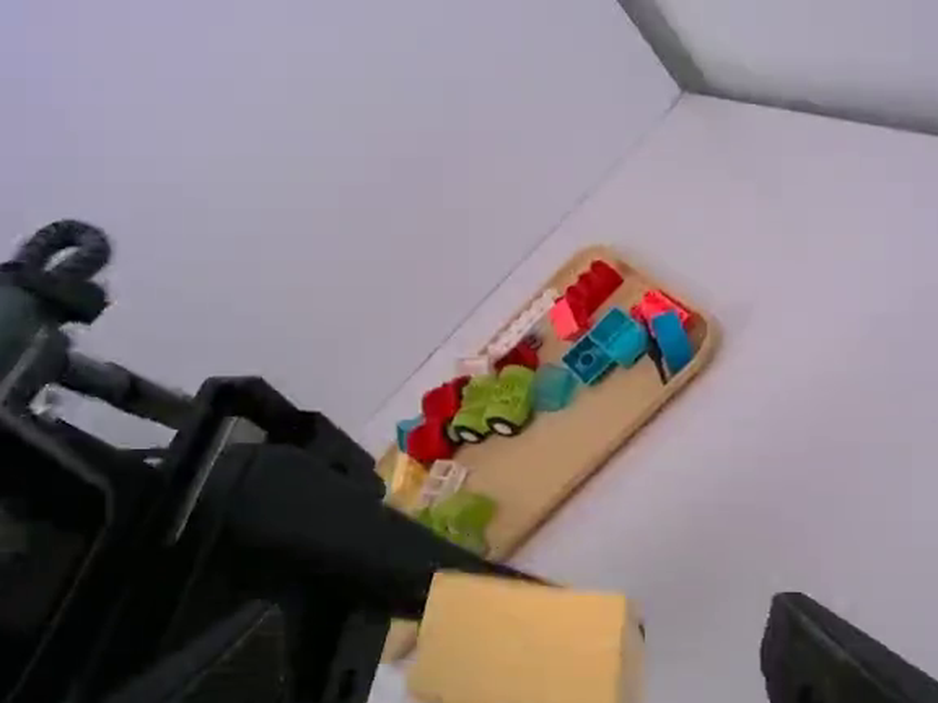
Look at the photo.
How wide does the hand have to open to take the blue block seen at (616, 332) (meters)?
approximately 0.033 meters
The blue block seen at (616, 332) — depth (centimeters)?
approximately 50.6 centimeters
